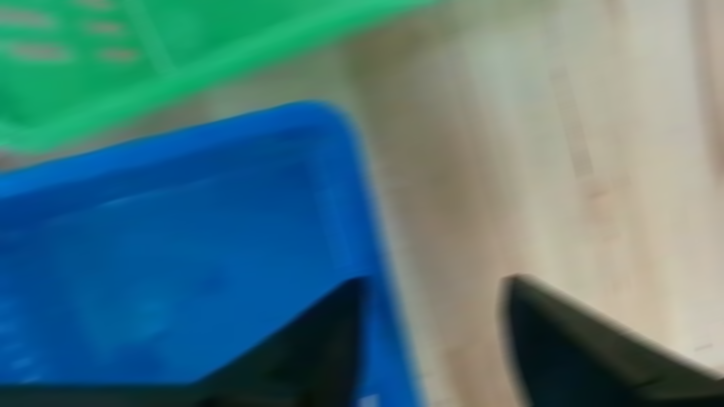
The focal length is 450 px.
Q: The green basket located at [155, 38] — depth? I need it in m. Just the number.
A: 0.132
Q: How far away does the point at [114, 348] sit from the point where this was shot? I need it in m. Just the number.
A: 0.148
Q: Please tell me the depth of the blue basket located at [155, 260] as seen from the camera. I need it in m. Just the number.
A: 0.141
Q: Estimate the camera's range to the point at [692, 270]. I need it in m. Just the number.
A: 0.149
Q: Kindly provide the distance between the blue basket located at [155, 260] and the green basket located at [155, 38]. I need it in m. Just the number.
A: 0.065
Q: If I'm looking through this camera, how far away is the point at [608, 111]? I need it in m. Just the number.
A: 0.137
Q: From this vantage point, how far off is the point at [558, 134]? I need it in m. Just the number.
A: 0.138
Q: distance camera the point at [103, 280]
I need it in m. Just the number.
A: 0.142
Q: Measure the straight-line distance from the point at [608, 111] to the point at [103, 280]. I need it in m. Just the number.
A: 0.166
